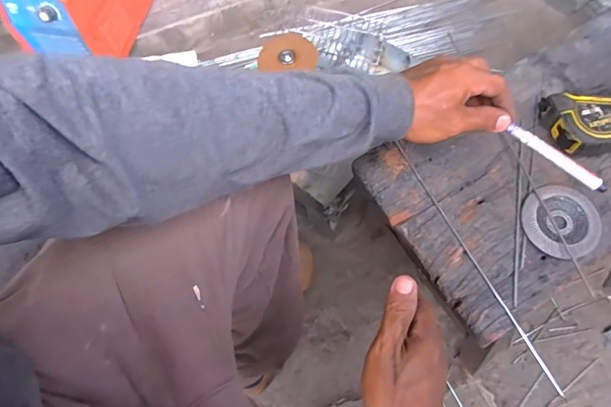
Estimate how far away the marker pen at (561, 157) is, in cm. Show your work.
Edges: (508, 126), (606, 190)
Physical size across the view ≈ 11.1 cm
Size in the image = √((606 - 508)² + (190 - 126)²) = 117 px
Focal length ≈ 440 px
Distance = focal length · physical size / size in the image = 440 · 11.1 / 117 = 41.7 cm
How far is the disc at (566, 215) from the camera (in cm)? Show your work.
Edges: (521, 222), (601, 222)
Physical size across the view ≈ 8.8 cm
Size in the image = 601 - 521 = 80 px
Distance = focal length · physical size / size in the image = 440 · 8.8 / 80 = 48.4 cm
